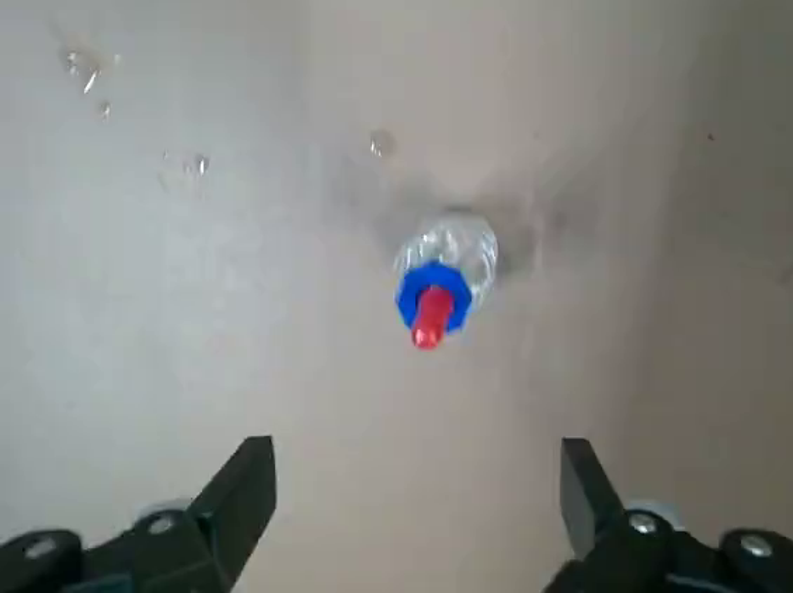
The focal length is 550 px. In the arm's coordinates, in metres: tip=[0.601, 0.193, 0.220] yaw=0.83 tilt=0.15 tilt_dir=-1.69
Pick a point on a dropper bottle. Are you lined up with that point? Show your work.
Dropper bottle: at (442, 276)
Where the gripper would land: (460, 329)
Offset right in the image ≈ -0.008 m
Offset up in the image ≈ 0.025 m
Image right, in the arm's axes = (cos(yaw), sin(yaw)) = (cos(0.83), sin(0.83)) = (0.675, 0.738)
Image up, in the arm's axes = (-sin(yaw), cos(yaw)) = (-0.738, 0.675)
Move = offset right × image right + offset up × image up = -0.008 × (0.675, 0.738) + 0.025 × (-0.738, 0.675) = (-0.024, 0.011) m
Goal = tip + move = (0.601, 0.193) + (-0.024, 0.011) = (0.577, 0.204) m
Length of the move = √((-0.024)² + 0.011²) = 0.026 m
Lined up (within 0.02 m)? 0.026 ≥ 0.02, so no
